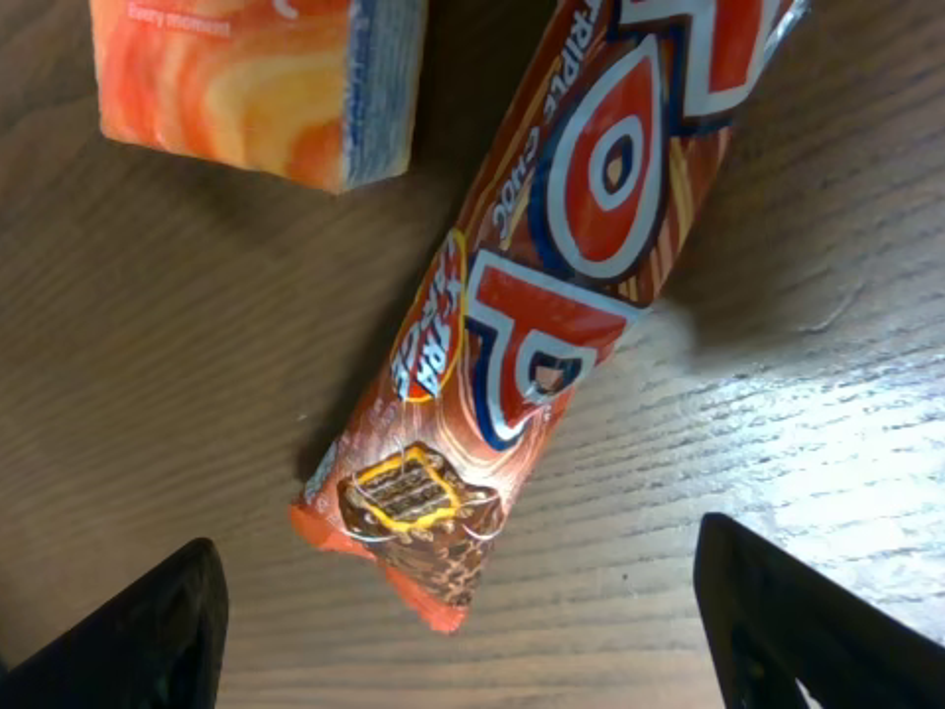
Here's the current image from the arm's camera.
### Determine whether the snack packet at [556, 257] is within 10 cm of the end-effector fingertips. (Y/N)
Y

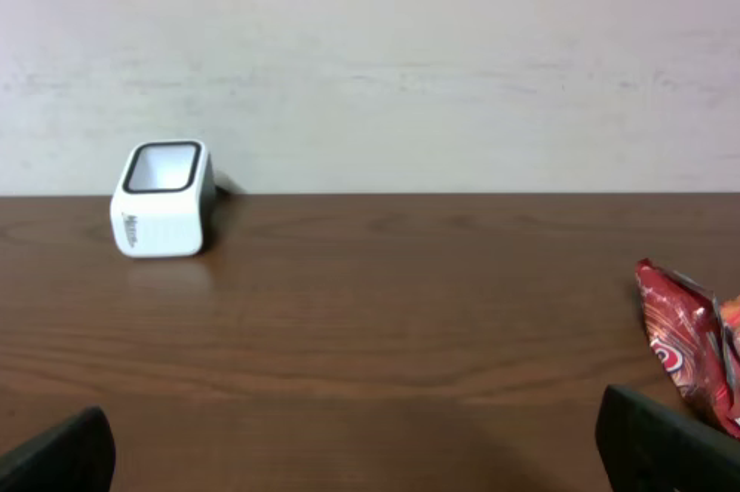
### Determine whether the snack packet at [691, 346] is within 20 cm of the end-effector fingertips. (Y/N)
N

